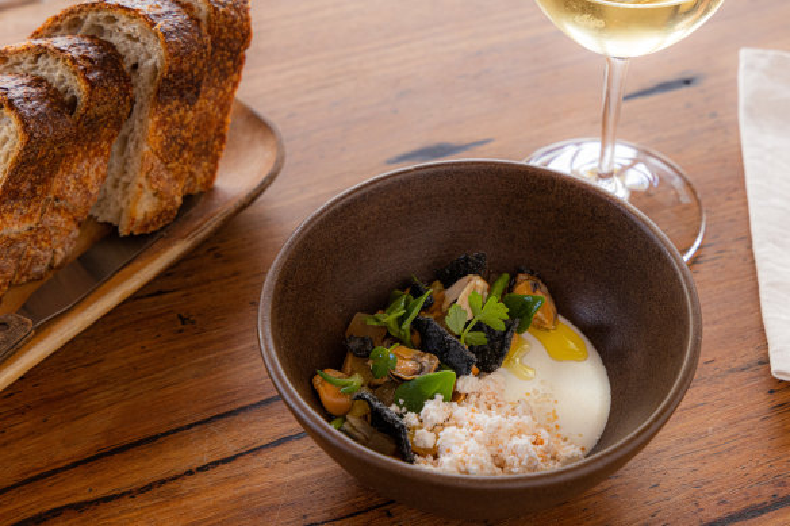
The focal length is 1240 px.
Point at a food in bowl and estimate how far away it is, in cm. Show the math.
Pixel: (470, 375)
Opposite edges: (318, 372), (608, 386)
Span in pixels = √((608 - 318)² + (386 - 372)²) = 290 px
Physical span ≈ 11.1 cm
Distance from the camera = focal length × physical span / span in pixels = 1240 × 11.1 / 290 = 47.5 cm
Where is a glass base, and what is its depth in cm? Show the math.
Pixel: (637, 185)
Opposite edges: (558, 142), (704, 222)
Span in pixels = √((704 - 558)² + (222 - 142)²) = 166 px
Physical span ≈ 8.0 cm
Distance from the camera = focal length × physical span / span in pixels = 1240 × 8.0 / 166 = 59.8 cm
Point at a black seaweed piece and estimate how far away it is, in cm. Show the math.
Pixel: (388, 423)
Opposite edges: (361, 391), (413, 463)
Span in pixels = √((413 - 361)² + (463 - 391)²) = 89 px
Physical span ≈ 3.2 cm
Distance from the camera = focal length × physical span / span in pixels = 1240 × 3.2 / 89 = 44.6 cm
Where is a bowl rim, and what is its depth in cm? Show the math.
Pixel: (457, 479)
Opposite edges: (259, 329), (693, 377)
Span in pixels = √((693 - 259)² + (377 - 329)²) = 437 px
Physical span ≈ 14.5 cm
Distance from the camera = focal length × physical span / span in pixels = 1240 × 14.5 / 437 = 41.1 cm
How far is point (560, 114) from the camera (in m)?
0.658
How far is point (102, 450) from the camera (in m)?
0.494
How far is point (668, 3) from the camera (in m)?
0.495
